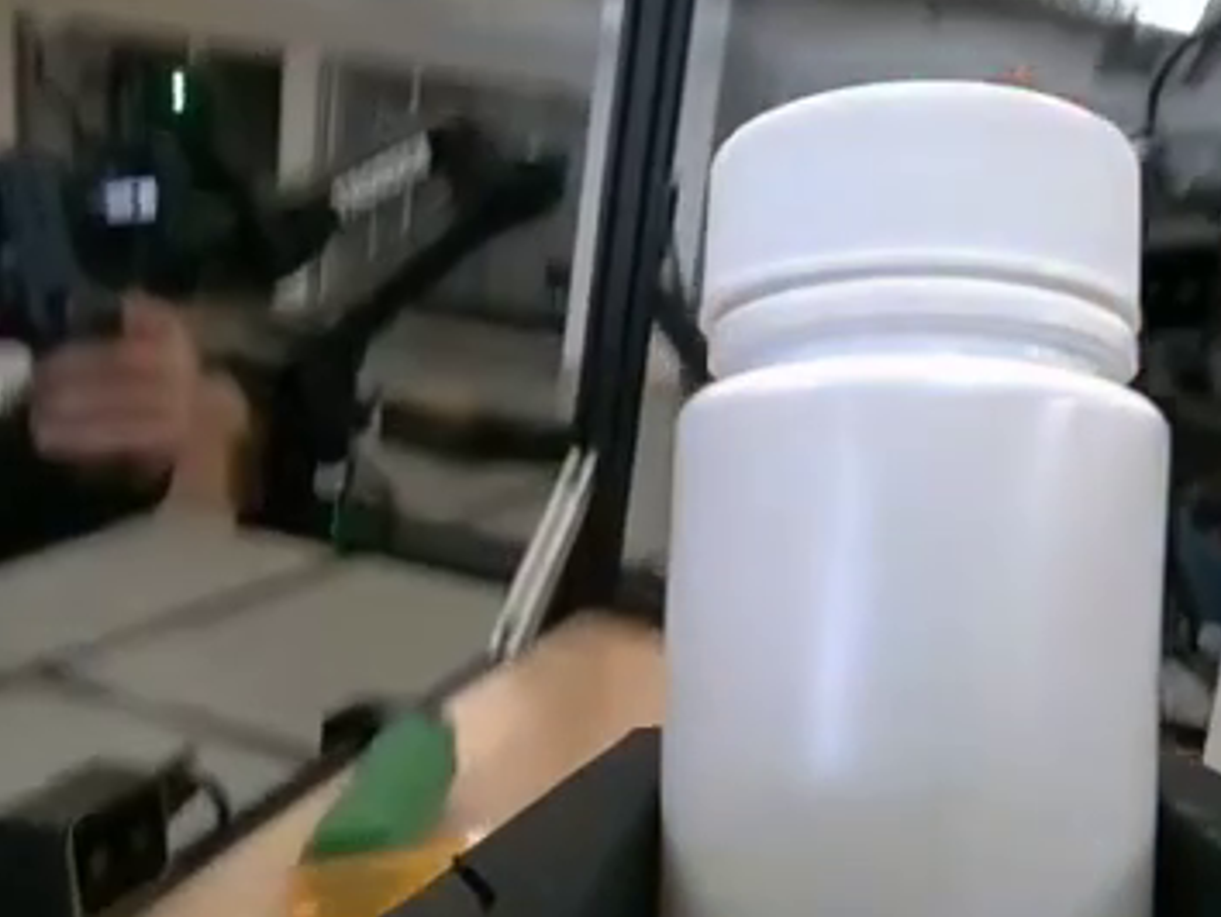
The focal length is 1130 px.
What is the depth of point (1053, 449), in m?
0.082
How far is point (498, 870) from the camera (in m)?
0.075
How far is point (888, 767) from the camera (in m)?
0.080
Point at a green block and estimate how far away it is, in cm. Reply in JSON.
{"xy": [391, 804], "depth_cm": 42.1}
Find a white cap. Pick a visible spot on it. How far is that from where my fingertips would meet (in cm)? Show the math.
Where the fingertips would meet: pixel (879, 774), depth ≈ 10.9 cm
White cap: pixel (919, 177), depth ≈ 8.4 cm
Forward = object depth − fingertip depth = 8.4 − 10.9 = -2.5 cm
Right of the fingertips ≈ 0.1 cm
Down from the fingertips ≈ -4.9 cm
Distance = √(forward² + right² + down²) = √((-2.5)² + 0.1² + (-4.9)²) = 5.5 cm
